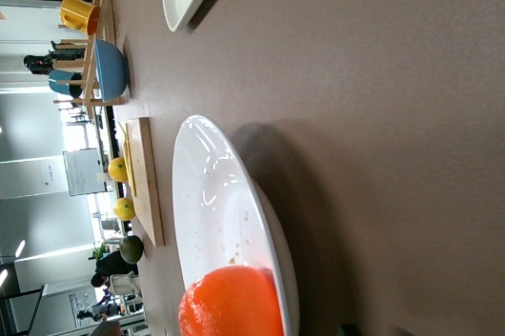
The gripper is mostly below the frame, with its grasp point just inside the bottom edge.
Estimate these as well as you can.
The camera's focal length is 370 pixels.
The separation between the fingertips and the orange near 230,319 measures 1.6in.
